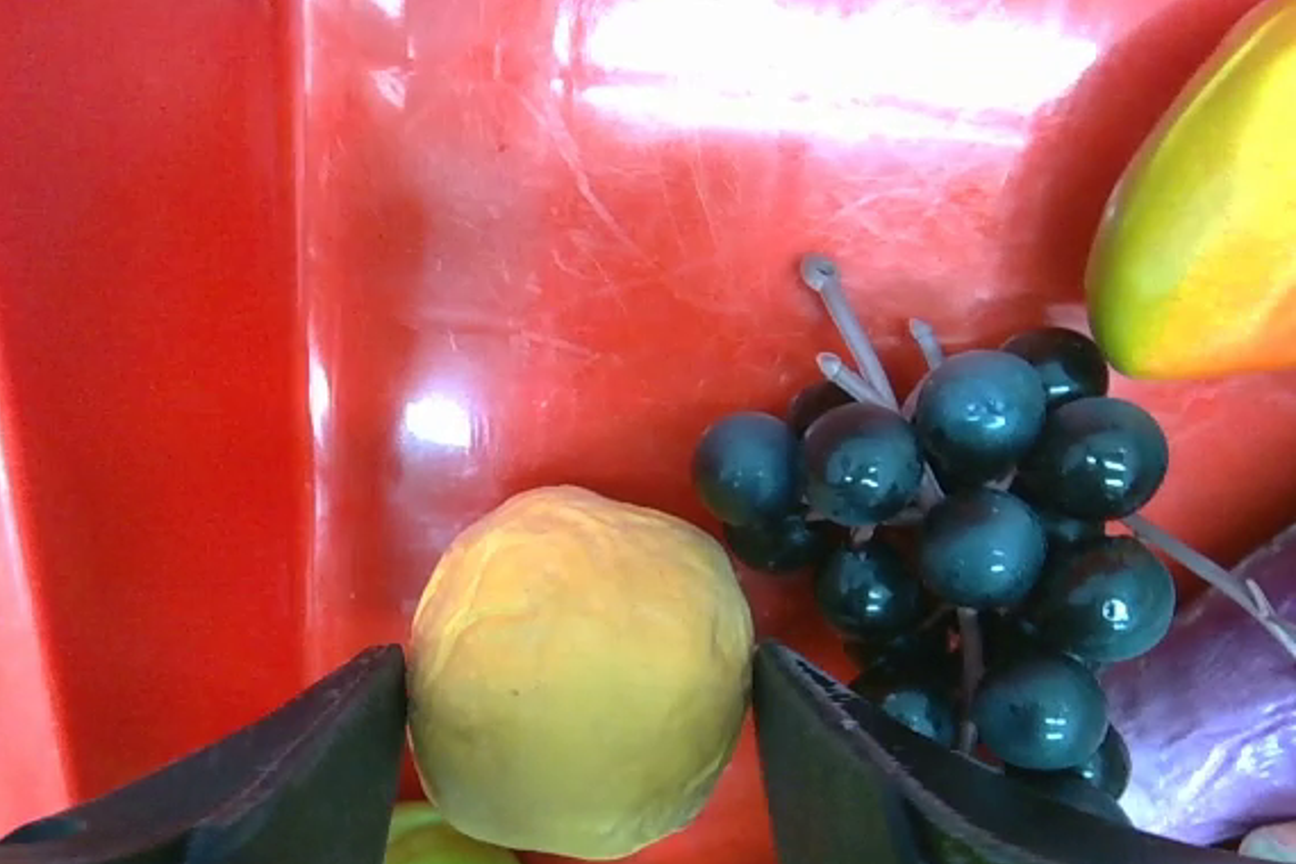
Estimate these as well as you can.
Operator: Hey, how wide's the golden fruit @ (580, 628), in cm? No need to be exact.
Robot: It's about 5 centimetres across.
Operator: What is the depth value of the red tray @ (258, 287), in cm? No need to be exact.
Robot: Estimated at 15 centimetres.
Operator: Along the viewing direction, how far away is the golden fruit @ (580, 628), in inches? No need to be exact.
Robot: About 5 inches from the camera.
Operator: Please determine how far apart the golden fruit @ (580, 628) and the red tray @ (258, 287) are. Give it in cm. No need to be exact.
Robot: approx 8 centimetres
